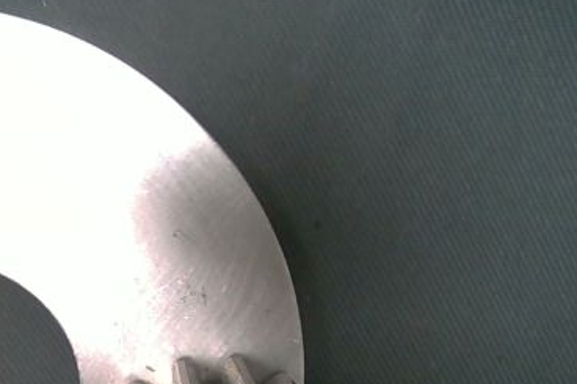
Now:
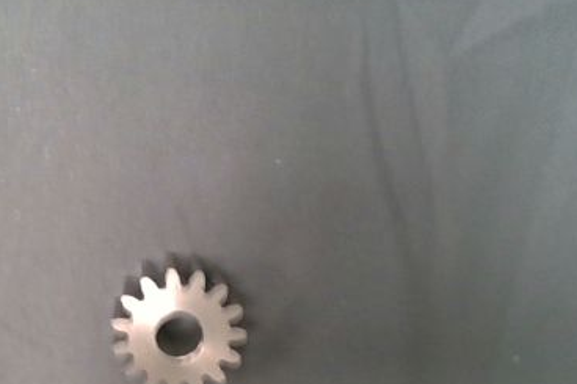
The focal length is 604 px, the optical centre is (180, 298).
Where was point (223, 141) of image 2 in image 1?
out of view
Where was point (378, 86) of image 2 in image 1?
out of view
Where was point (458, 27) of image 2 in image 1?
out of view
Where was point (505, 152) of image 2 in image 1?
out of view
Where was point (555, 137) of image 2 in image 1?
out of view
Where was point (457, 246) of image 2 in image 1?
out of view
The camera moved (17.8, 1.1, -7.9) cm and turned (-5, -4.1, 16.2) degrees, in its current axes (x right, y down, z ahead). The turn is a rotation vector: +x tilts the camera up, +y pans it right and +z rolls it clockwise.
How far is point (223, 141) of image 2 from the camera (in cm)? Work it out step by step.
Match in image 1: out of view, so can't triangulate
Depth ≈ 19.6 cm
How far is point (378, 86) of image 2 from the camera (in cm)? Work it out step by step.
Match in image 1: out of view, so can't triangulate
Depth ≈ 19.3 cm
